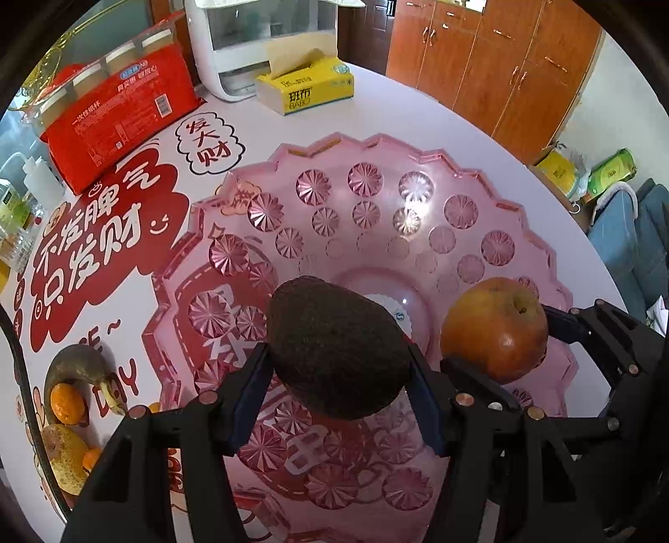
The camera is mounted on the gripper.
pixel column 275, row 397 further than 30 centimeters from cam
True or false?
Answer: False
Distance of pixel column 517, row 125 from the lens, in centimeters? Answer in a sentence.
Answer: In this image, the depth of pixel column 517, row 125 is roughly 104.7 centimeters.
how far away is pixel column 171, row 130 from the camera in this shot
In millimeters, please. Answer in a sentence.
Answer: Pixel column 171, row 130 has a depth from the camera of 320 millimeters.
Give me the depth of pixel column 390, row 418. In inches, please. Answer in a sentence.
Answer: Relative to the camera, pixel column 390, row 418 sits at a depth of 6.3 inches.
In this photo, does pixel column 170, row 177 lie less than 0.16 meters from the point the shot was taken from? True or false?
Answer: False
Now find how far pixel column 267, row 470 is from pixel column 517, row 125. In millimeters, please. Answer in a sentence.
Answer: The distance from pixel column 517, row 125 to pixel column 267, row 470 is 1850 millimeters.
